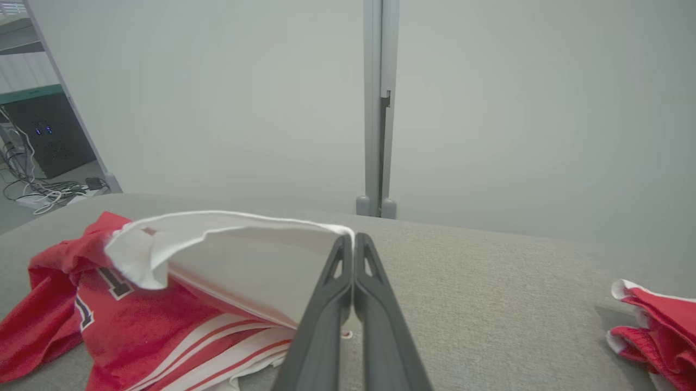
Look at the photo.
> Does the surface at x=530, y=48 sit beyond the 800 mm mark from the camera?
Nope
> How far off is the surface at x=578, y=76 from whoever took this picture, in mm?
473
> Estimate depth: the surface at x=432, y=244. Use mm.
348
